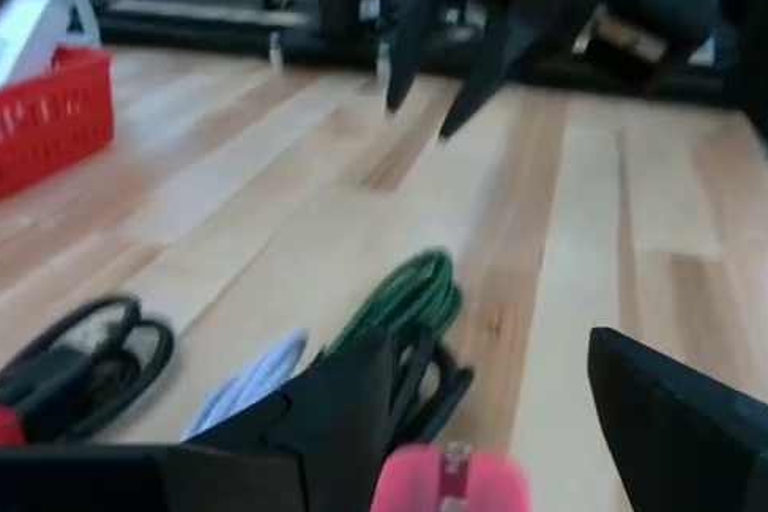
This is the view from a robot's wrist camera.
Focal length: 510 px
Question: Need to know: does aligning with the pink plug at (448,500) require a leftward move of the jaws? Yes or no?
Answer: Yes

